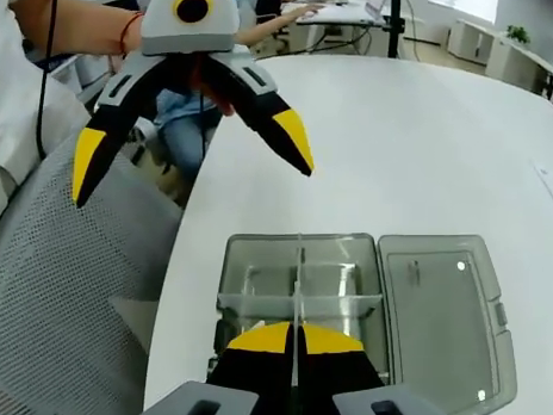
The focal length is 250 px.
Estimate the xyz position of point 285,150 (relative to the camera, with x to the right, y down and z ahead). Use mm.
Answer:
(6, -39, 172)

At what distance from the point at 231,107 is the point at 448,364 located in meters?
0.281

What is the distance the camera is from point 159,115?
901 millimetres

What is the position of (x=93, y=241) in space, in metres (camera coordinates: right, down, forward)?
(-0.183, 0.032, 0.202)

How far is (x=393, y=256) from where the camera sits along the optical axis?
18.7cm

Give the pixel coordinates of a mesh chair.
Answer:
(56, 313)

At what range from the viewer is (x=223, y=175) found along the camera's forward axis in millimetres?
319

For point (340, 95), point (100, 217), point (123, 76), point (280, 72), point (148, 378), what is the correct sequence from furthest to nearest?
point (280, 72) > point (340, 95) > point (100, 217) > point (148, 378) > point (123, 76)

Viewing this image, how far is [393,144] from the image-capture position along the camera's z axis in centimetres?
32.4

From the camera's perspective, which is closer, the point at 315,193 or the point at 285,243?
the point at 285,243

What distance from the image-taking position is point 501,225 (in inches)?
8.46

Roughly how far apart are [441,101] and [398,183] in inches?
11.88

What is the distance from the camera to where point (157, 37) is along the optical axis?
14.2 centimetres

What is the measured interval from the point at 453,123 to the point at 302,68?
0.374 m

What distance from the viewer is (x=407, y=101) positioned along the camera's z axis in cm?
40.9

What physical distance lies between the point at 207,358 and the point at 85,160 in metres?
0.175

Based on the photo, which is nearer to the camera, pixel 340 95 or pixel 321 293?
pixel 321 293

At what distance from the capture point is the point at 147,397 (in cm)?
15.3
